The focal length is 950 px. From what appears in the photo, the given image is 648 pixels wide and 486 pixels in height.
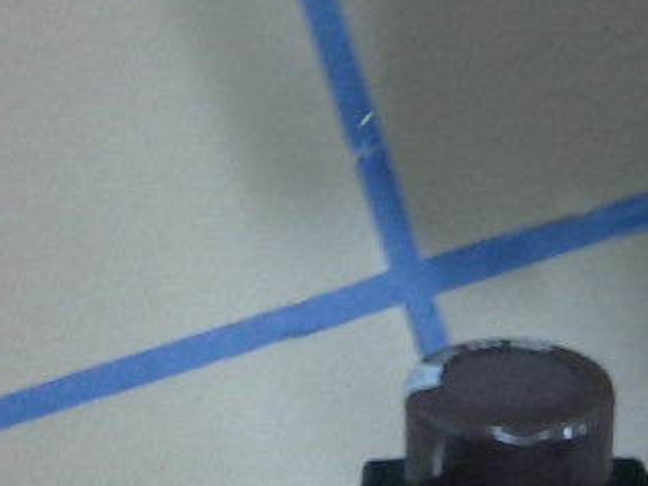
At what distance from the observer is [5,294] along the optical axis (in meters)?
0.272

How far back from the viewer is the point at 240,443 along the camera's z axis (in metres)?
0.273

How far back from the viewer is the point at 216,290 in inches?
10.38

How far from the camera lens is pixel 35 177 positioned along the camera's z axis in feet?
0.862

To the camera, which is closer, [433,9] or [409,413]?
[409,413]

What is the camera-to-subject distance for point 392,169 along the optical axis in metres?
0.250

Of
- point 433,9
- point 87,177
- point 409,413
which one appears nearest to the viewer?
point 409,413

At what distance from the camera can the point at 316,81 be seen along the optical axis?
0.810ft

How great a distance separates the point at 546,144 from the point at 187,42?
0.319 feet

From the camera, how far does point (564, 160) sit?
24.3 centimetres

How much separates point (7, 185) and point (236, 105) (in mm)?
66

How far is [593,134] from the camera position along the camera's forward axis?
24.1 cm

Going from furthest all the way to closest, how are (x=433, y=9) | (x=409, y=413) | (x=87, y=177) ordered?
(x=87, y=177), (x=433, y=9), (x=409, y=413)

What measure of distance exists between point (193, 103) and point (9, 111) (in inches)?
1.94

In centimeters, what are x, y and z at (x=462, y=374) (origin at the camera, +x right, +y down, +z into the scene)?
(2.1, 2.0, 14.4)

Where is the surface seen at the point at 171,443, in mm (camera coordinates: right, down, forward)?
(-42, 56, 276)

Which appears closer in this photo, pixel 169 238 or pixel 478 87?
pixel 478 87

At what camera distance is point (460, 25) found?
0.783 feet

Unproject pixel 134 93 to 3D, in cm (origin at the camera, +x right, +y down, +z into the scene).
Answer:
(-4.9, -4.0, 25.4)

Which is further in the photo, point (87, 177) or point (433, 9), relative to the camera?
point (87, 177)

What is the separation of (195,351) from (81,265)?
0.127ft

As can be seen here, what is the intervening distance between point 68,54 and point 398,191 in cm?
9.3

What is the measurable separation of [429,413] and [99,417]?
162 mm
